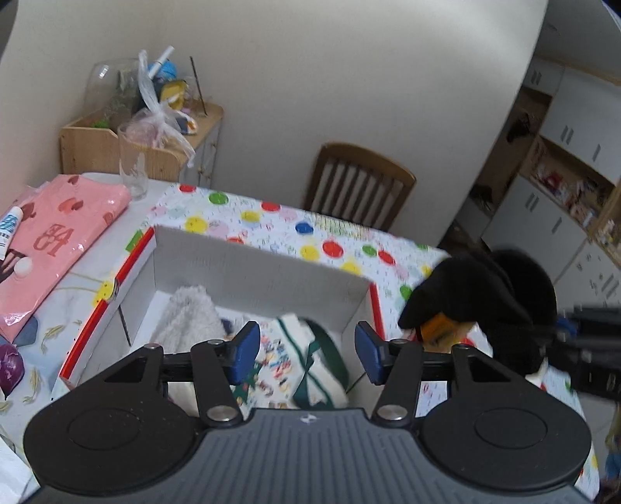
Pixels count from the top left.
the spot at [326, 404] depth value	26.5 cm
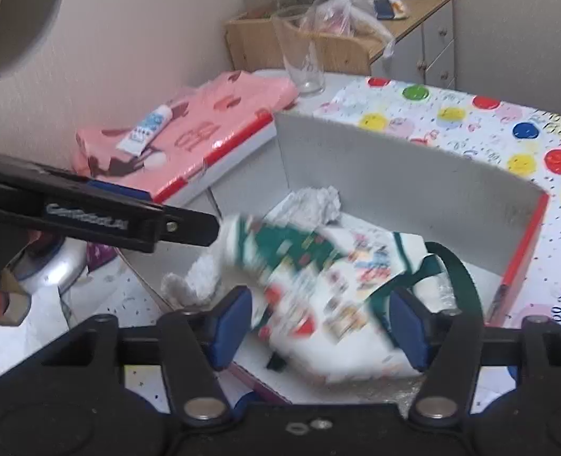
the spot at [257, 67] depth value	78.2 cm
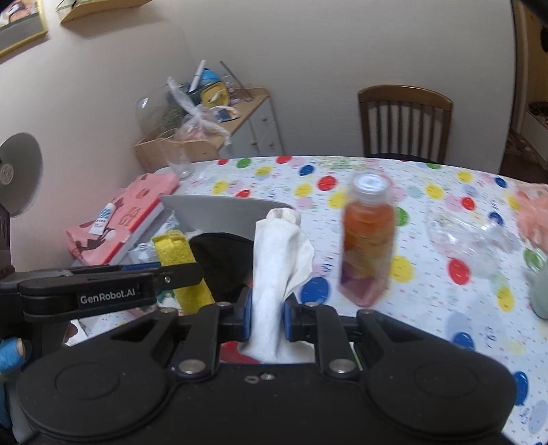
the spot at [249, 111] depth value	93.7 cm
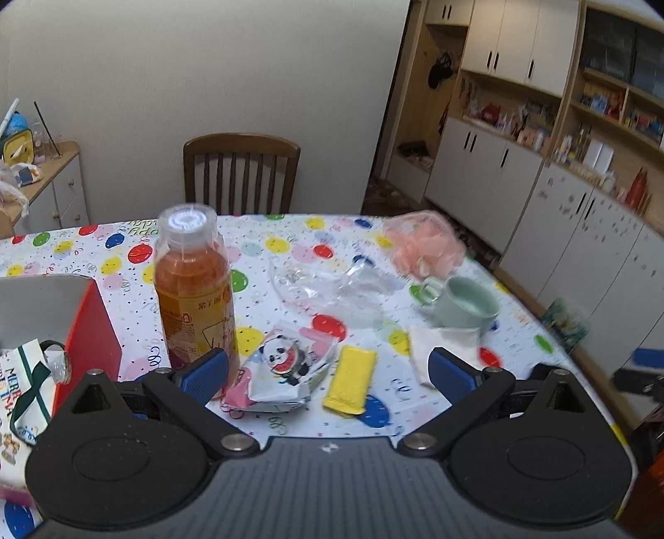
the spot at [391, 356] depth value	36.8 cm
